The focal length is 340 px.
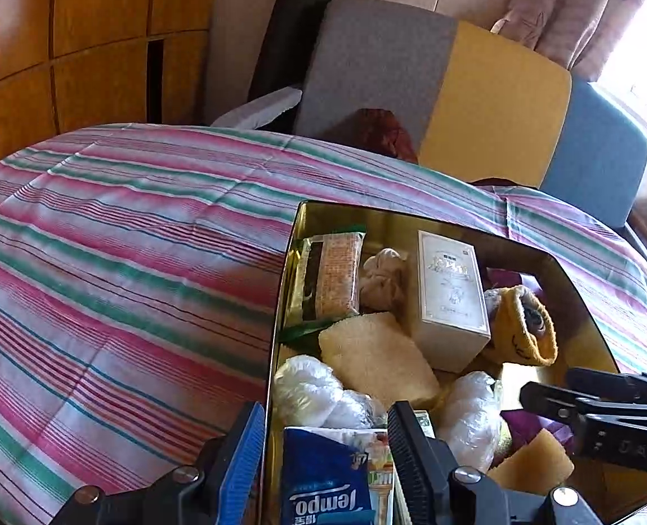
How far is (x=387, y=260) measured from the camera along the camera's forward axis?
27.5cm

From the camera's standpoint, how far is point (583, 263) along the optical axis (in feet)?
1.46

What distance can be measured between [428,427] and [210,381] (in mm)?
139

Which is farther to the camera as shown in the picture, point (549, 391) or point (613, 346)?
point (613, 346)

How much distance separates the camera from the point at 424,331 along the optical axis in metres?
0.21

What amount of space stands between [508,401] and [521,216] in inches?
13.97

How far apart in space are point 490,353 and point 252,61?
1332mm

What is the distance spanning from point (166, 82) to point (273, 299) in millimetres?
1062

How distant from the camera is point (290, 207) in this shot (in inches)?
15.03

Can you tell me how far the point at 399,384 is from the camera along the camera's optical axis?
0.18m

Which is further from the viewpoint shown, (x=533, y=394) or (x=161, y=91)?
(x=161, y=91)

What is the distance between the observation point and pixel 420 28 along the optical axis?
0.80 m

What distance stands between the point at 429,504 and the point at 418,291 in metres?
0.17

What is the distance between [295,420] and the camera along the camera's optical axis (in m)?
0.16

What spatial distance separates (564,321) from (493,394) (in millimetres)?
168

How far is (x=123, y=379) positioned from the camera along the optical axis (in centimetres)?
19.1

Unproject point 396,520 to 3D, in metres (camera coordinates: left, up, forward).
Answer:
(-0.036, -0.121, 0.127)

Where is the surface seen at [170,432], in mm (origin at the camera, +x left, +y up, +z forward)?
(92, -98, 171)

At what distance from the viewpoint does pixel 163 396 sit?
0.19m

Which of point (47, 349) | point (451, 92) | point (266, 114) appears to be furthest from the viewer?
point (451, 92)

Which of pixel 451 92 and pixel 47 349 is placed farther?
pixel 451 92

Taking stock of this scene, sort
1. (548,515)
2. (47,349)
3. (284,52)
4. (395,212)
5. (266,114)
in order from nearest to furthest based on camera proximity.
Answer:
(548,515)
(47,349)
(395,212)
(266,114)
(284,52)

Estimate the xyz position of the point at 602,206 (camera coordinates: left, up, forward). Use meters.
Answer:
(-0.891, 0.227, 0.834)
